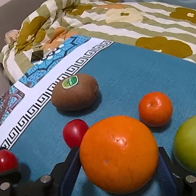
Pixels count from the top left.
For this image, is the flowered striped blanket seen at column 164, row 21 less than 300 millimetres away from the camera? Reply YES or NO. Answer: NO.
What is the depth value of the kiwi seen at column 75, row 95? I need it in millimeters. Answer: 168
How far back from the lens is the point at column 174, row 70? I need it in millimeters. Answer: 201
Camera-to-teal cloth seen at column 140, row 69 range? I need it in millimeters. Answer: 217
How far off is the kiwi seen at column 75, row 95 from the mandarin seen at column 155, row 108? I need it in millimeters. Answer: 89
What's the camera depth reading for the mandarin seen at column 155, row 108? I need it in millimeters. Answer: 133
